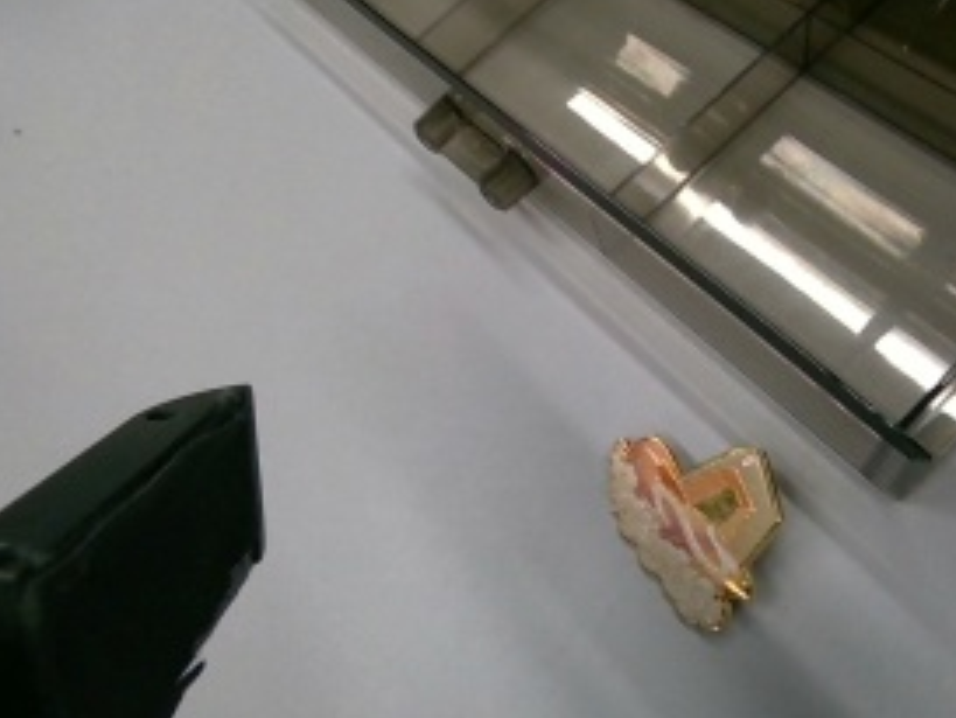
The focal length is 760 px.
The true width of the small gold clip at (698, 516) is 28mm.
